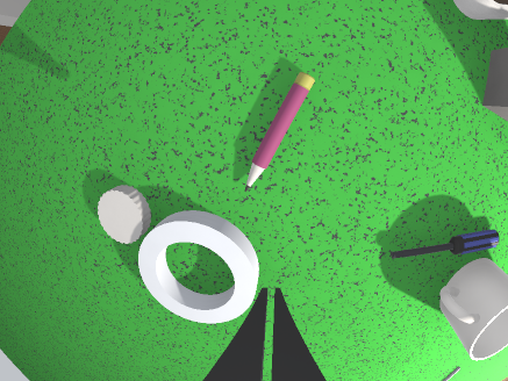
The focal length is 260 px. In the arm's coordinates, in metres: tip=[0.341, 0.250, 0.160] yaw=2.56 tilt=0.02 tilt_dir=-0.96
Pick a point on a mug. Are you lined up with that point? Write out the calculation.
Mug: at (486, 303)
Spot straight below the gripper: (278, 208)
Gap right in the image ≈ 0.203 m
Gap up in the image ≈ -0.070 m
Image right, in the arm's axes = (cos(yaw), sin(yaw)) = (cos(2.56), sin(2.56)) = (-0.836, 0.549)
Image up, in the arm's axes = (-sin(yaw), cos(yaw)) = (-0.549, -0.836)
Move = gap right × image right + gap up × image up = 0.203 × (-0.836, 0.549) + (-0.070) × (-0.549, -0.836) = (-0.131, 0.170) m
Goal = tip + move = (0.341, 0.250) + (-0.131, 0.170) = (0.210, 0.420) m
Distance to move = √((-0.131)² + 0.170²) = 0.215 m
Lined up (within 0.02 m)? 0.215 ≥ 0.02, so no
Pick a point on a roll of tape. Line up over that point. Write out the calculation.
Roll of tape: at (214, 238)
Spot straight below the gripper: (278, 208)
Gap right in the image ≈ -0.050 m
Gap up in the image ≈ -0.019 m
Image right, in the arm's axes = (cos(yaw), sin(yaw)) = (cos(2.56), sin(2.56)) = (-0.836, 0.549)
Image up, in the arm's axes = (-sin(yaw), cos(yaw)) = (-0.549, -0.836)
Move = gap right × image right + gap up × image up = -0.050 × (-0.836, 0.549) + (-0.019) × (-0.549, -0.836) = (0.052, -0.012) m
Goal = tip + move = (0.341, 0.250) + (0.052, -0.012) = (0.393, 0.238) m
Distance to move = √(0.052² + (-0.012)²) = 0.053 m
Already lined up (within 0.02 m)? 0.053 ≥ 0.02, so no
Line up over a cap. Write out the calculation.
Cap: at (124, 214)
Spot straight below the gripper: (278, 208)
Gap right in the image ≈ -0.138 m
Gap up in the image ≈ -0.005 m
Image right, in the arm's axes = (cos(yaw), sin(yaw)) = (cos(2.56), sin(2.56)) = (-0.836, 0.549)
Image up, in the arm's axes = (-sin(yaw), cos(yaw)) = (-0.549, -0.836)
Move = gap right × image right + gap up × image up = -0.138 × (-0.836, 0.549) + (-0.005) × (-0.549, -0.836) = (0.118, -0.072) m
Goal = tip + move = (0.341, 0.250) + (0.118, -0.072) = (0.459, 0.178) m
Distance to move = √(0.118² + (-0.072)²) = 0.138 m
Already lined up (within 0.02 m)? 0.138 ≥ 0.02, so no
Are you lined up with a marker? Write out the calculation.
Marker: at (279, 126)
Spot straight below the gripper: (278, 208)
Gap right in the image ≈ 0.000 m
Gap up in the image ≈ 0.068 m
Image right, in the arm's axes = (cos(yaw), sin(yaw)) = (cos(2.56), sin(2.56)) = (-0.836, 0.549)
Image up, in the arm's axes = (-sin(yaw), cos(yaw)) = (-0.549, -0.836)
Move = gap right × image right + gap up × image up = 0.000 × (-0.836, 0.549) + 0.068 × (-0.549, -0.836) = (-0.037, -0.057) m
Goal = tip + move = (0.341, 0.250) + (-0.037, -0.057) = (0.304, 0.193) m
Distance to move = √((-0.037)² + (-0.057)²) = 0.068 m
Lined up (within 0.02 m)? 0.068 ≥ 0.02, so no
